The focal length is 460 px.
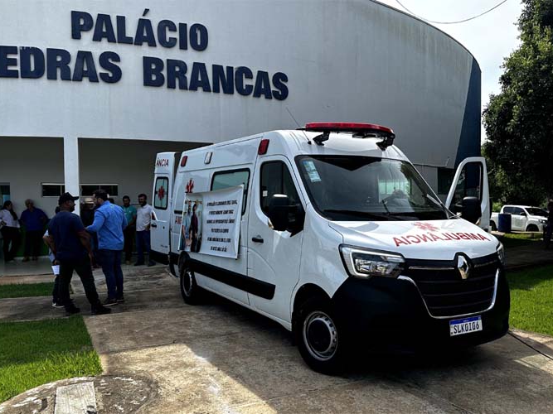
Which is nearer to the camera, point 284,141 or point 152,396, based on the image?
point 152,396

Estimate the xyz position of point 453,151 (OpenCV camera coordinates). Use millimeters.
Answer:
(7434, -2345, 18740)

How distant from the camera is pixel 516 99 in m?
11.6

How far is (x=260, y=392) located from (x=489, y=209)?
17.8 feet

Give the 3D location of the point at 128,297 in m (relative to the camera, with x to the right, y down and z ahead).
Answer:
(-2.47, 1.52, 7.78)

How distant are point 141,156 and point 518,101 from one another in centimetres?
1100

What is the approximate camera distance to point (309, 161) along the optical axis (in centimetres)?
469

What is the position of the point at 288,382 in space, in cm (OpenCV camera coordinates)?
(10, 153, 399)

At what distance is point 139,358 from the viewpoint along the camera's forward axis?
471cm

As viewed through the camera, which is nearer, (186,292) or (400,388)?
(400,388)

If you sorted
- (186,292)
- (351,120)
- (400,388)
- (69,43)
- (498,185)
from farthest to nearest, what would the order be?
(498,185), (351,120), (69,43), (186,292), (400,388)

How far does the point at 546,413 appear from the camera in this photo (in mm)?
3324

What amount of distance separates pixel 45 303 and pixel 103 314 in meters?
1.46

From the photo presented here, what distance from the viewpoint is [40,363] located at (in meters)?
4.55

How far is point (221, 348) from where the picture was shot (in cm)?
497

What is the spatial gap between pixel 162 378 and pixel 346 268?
195cm

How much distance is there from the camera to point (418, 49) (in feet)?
52.8

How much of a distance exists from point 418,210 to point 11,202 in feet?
40.6

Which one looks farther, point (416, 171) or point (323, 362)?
point (416, 171)

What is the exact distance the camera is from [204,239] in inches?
252

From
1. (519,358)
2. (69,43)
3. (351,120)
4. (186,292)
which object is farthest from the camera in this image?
(351,120)

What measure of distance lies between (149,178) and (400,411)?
12927 mm

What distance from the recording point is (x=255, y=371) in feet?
14.0
